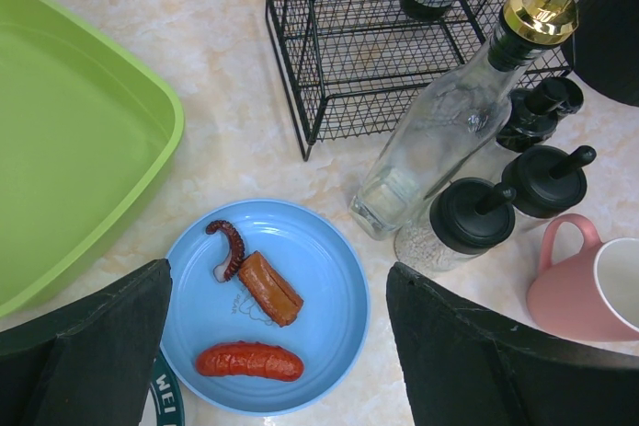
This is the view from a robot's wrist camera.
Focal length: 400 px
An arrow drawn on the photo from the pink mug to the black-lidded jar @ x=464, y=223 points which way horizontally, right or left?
Left
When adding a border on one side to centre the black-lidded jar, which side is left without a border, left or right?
Left
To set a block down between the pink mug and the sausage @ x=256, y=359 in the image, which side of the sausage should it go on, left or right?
Right
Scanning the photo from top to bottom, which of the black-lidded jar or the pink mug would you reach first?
The black-lidded jar
